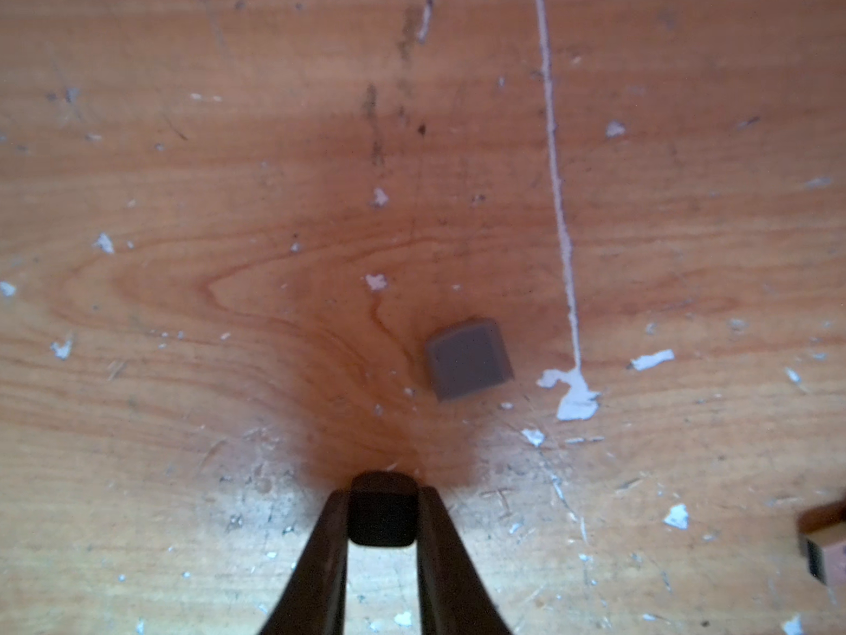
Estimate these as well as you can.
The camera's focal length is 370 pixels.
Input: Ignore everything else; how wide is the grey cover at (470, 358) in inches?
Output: Approx. 0.7in
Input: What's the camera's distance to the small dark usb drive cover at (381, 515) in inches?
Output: Approx. 3.6in
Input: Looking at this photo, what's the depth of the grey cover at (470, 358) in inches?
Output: Approx. 3.4in
